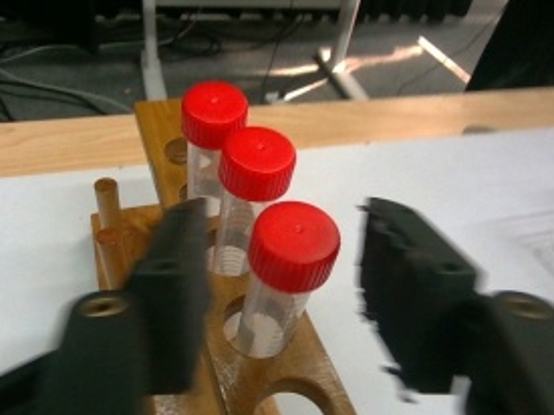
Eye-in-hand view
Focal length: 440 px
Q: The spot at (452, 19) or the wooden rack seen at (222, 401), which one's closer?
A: the wooden rack seen at (222, 401)
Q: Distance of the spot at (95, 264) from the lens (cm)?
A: approx. 24.4 centimetres
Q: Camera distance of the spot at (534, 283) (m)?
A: approx. 0.289 metres
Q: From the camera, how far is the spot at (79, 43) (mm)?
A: approx. 1442 millimetres
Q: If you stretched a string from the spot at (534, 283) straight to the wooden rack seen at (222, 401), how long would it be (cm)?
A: approx. 24.7 centimetres
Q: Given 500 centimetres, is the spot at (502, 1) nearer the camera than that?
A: yes
